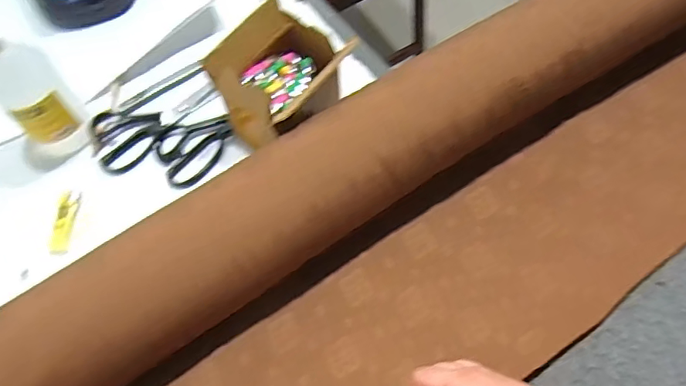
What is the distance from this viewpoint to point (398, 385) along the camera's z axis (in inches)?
19.97

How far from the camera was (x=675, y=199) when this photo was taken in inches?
23.93

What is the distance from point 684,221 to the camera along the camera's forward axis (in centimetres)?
59.7

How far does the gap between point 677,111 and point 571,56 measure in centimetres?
18.5

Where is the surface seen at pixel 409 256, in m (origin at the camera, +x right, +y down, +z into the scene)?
(0.073, 0.070, 0.576)

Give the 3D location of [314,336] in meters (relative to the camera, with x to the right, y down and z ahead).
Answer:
(-0.029, 0.147, 0.536)

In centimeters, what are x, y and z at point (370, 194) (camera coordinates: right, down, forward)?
(2.8, 0.1, 52.7)

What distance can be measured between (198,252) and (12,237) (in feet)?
0.910

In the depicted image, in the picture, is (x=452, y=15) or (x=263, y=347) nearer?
(x=263, y=347)

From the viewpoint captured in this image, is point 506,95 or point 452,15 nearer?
point 506,95

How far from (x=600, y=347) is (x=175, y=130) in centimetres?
55.0

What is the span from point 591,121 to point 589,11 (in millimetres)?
139

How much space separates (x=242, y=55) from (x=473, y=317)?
0.379m

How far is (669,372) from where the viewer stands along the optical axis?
532 millimetres

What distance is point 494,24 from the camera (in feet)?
1.844

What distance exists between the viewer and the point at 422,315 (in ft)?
1.779

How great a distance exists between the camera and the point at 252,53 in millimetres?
594

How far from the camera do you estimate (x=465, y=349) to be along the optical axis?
523mm

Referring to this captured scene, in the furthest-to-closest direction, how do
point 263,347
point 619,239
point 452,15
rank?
point 452,15, point 619,239, point 263,347

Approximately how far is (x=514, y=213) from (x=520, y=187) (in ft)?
0.113

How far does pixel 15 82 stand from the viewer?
0.572 m

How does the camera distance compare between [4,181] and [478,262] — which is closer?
[478,262]

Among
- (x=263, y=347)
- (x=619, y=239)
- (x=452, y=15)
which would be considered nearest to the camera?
(x=263, y=347)
